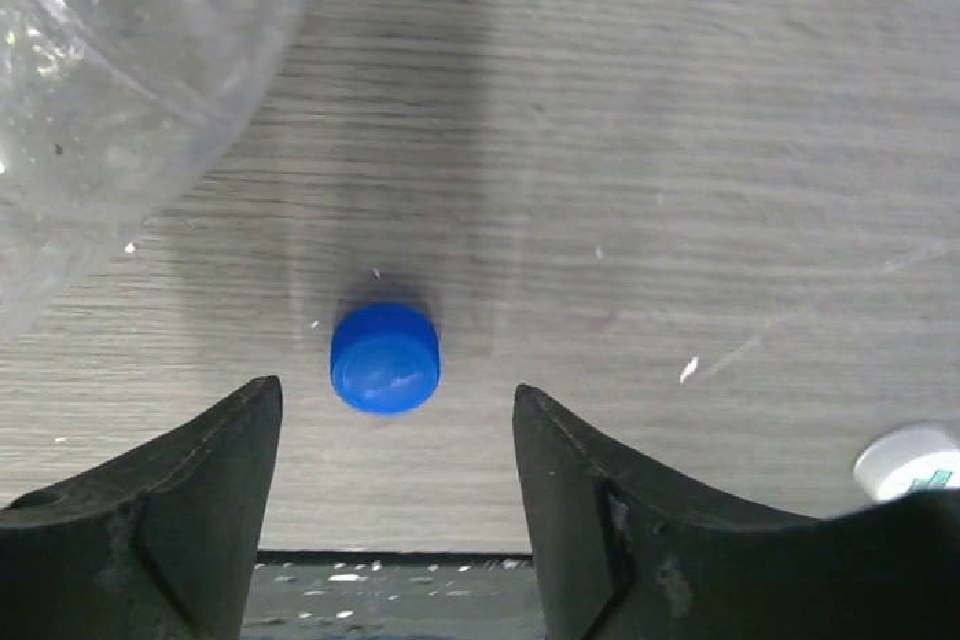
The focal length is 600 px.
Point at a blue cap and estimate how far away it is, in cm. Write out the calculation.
Position in the image: (383, 346)
Opposite edges: (385, 304), (385, 415)
Apparent span = 415 - 304 = 111 px
Real span ~ 3.0 cm
Depth = focal length * real span / apparent span = 600 * 3.0 / 111 = 16.2 cm
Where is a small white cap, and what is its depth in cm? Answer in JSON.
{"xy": [913, 460], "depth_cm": 19.2}
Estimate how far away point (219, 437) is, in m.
0.106
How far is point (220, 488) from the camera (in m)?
0.105
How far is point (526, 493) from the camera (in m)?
0.134
